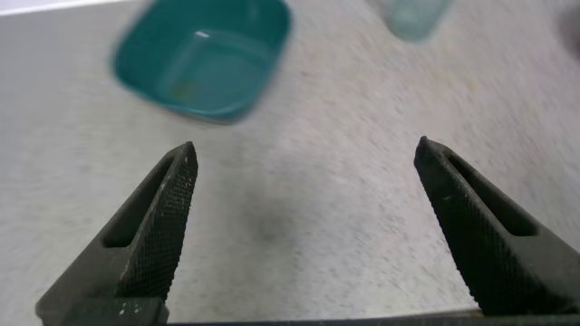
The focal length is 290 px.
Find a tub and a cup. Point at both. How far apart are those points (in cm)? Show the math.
Tub: pixel (201, 59), depth ~ 46.5 cm
Cup: pixel (416, 18), depth ~ 45.3 cm
Gap in the image plane ~ 34.3 cm
Depth gap = 46.5 - 45.3 = 1.2 cm
Straight-line distance = sqrt(gap in the image plane**2 + depth gap**2) = sqrt(34.3**2 + 1.2**2) = 34.3 cm
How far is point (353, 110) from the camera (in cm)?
41.1
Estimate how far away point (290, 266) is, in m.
0.337
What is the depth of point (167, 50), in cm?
44.4
